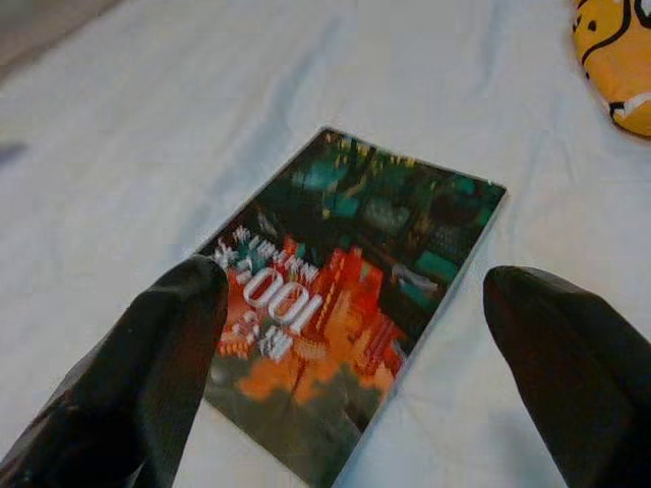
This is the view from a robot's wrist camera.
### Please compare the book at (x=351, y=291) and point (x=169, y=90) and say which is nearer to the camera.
the book at (x=351, y=291)

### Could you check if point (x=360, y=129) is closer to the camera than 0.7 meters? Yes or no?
yes

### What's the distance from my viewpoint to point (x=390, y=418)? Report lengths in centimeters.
19.4 centimeters

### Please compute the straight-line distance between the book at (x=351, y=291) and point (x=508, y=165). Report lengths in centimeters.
15.0 centimeters

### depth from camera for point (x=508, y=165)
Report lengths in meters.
0.293 meters

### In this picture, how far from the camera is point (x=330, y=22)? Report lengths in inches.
22.2 inches

